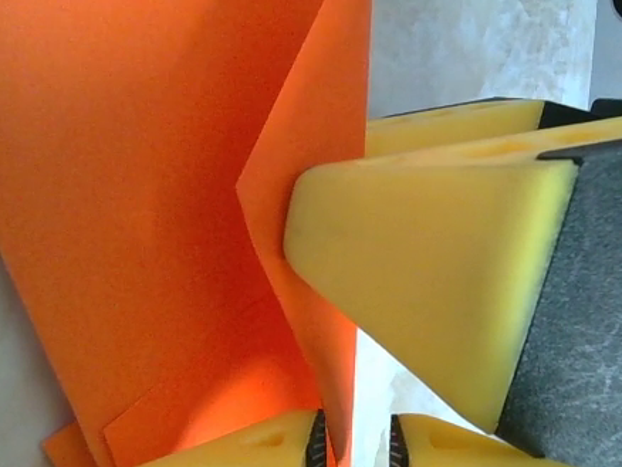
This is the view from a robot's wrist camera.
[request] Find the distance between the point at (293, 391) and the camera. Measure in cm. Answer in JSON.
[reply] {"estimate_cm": 12.3}
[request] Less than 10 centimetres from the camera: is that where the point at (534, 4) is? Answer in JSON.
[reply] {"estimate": false}
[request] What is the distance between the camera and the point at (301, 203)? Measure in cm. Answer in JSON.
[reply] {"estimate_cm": 8.2}
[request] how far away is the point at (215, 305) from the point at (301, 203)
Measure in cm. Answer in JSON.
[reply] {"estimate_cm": 3.2}
